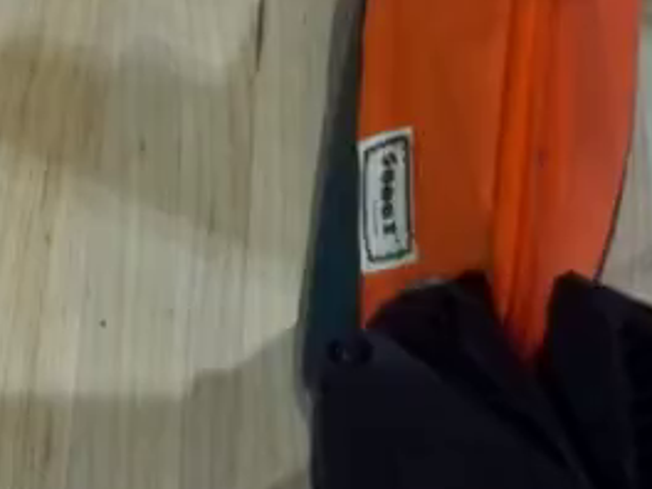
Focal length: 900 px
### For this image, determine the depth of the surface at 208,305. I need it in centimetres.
~26.2 centimetres.

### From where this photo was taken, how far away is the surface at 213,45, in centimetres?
~28.4 centimetres.

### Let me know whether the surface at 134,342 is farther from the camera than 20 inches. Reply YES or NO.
NO.

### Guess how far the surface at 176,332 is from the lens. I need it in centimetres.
~25.7 centimetres.

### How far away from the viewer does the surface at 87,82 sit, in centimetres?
~27.1 centimetres.

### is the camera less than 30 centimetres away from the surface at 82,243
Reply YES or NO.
YES.

